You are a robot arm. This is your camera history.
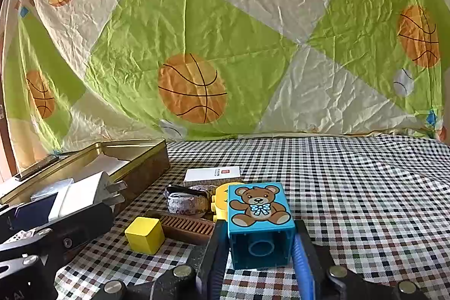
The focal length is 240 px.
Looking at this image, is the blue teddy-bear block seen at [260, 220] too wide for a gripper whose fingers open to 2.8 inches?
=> no
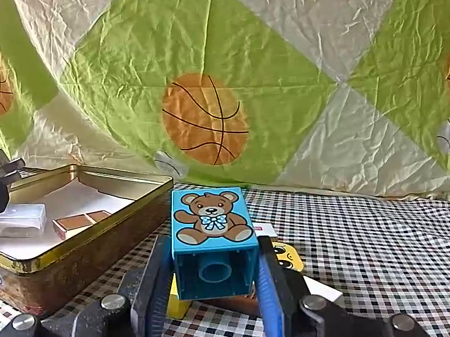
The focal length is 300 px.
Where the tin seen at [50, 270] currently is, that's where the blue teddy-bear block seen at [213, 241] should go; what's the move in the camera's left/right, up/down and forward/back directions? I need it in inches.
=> left by 4.8 inches, then down by 2.0 inches, then forward by 3.5 inches
